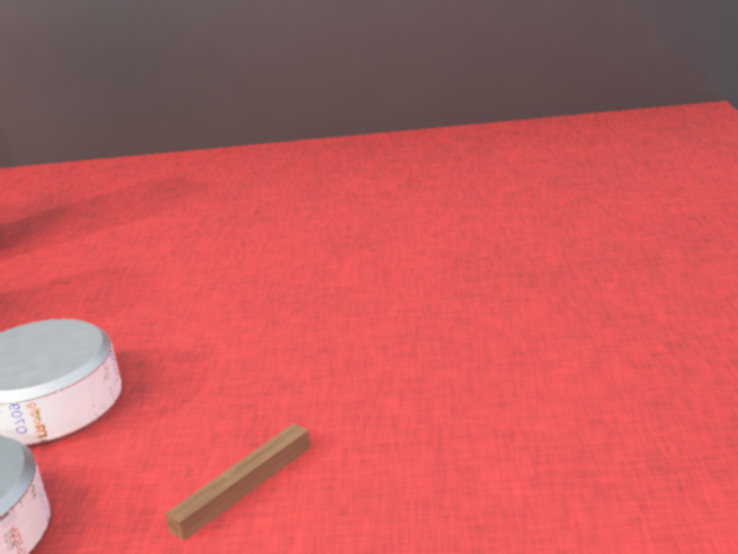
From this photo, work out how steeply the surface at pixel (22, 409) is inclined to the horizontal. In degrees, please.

89°

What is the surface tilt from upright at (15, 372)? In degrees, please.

90°

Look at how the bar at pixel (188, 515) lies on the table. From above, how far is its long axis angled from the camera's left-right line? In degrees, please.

50°

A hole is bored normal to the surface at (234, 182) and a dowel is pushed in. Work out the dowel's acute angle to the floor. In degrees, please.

90°

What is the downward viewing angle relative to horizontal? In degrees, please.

26°

